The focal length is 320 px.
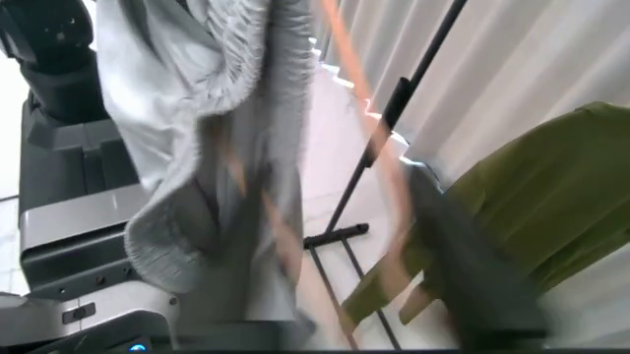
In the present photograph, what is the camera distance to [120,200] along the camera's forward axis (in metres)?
0.37

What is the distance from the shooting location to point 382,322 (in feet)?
3.75

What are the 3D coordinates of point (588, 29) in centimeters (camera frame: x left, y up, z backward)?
(-85.6, 45.8, -98.9)

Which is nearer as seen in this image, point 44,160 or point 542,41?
point 44,160

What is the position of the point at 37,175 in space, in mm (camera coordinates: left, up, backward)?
(329, 2, -383)

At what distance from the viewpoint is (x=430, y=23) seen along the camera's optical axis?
148.2 cm

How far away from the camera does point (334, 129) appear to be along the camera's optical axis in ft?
5.78

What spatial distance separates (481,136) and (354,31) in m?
0.92

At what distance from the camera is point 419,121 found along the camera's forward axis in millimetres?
1672

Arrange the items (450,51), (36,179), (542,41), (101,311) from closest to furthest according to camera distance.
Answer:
(101,311) → (36,179) → (542,41) → (450,51)

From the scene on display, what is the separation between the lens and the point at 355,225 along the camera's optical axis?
4.402 feet

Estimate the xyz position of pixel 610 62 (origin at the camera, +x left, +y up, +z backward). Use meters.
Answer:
(-0.886, 0.342, -0.946)

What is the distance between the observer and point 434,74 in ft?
4.97

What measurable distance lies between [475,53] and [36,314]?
1.49m

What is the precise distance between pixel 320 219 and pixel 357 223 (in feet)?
0.55

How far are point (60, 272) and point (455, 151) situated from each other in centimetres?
155.5

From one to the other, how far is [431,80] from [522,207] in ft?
3.94

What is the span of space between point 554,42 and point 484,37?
0.785 ft

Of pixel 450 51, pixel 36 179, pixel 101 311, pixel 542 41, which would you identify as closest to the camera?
pixel 101 311

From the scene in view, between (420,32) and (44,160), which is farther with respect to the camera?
(420,32)

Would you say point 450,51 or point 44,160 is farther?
point 450,51

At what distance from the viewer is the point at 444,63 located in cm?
145.6

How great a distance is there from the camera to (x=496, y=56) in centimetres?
125.7
